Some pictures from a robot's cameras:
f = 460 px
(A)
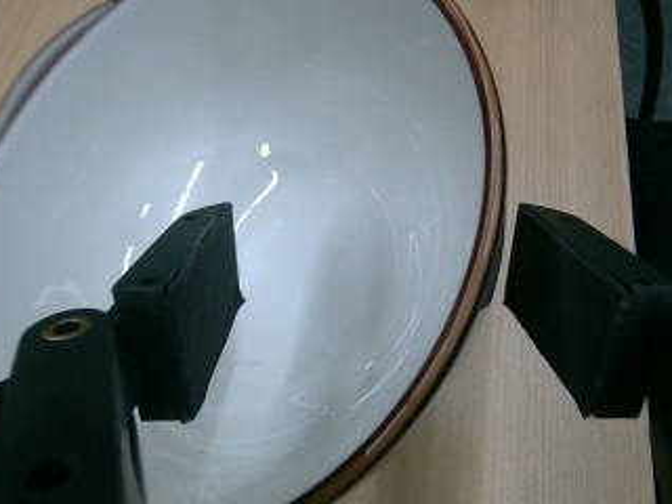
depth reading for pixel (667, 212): 0.25 meters.
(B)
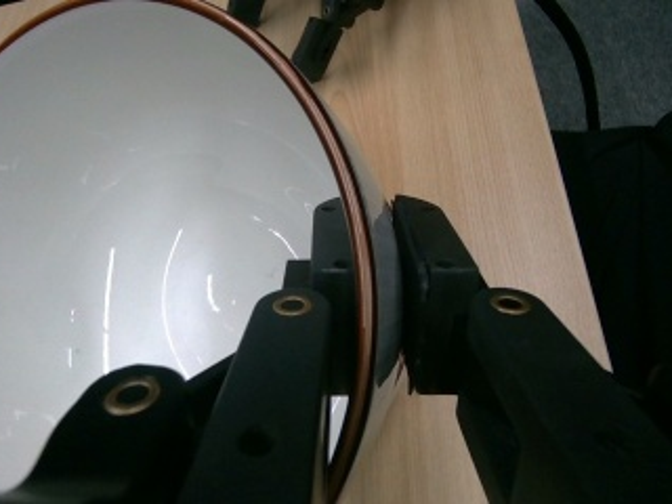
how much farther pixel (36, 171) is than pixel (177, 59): 0.03 meters.
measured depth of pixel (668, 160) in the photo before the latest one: 0.26 meters.
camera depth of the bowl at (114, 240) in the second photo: 0.18 meters.
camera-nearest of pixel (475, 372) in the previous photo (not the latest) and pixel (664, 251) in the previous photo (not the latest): Pixel (475, 372) in the previous photo (not the latest).
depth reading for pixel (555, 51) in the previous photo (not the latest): 0.22 meters.
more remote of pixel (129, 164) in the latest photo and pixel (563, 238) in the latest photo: Pixel (563, 238) in the latest photo.
